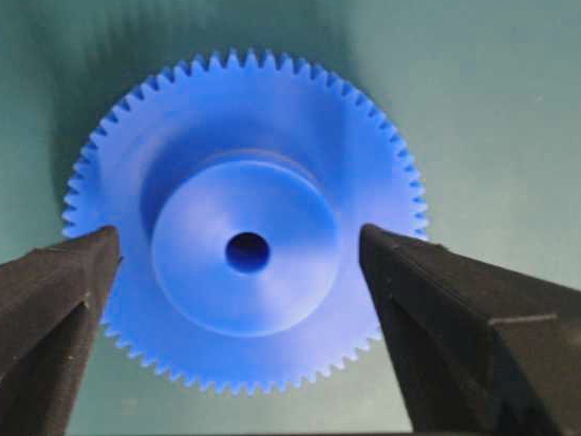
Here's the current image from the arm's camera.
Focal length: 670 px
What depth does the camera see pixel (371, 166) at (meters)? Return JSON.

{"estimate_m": 0.187}

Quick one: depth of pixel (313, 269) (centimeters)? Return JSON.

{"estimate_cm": 18.8}

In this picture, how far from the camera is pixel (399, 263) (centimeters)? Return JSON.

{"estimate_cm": 13.5}

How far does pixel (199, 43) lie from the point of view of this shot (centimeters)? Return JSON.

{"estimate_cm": 18.8}

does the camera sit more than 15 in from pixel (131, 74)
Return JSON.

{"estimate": false}

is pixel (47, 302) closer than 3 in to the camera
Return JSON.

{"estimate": false}

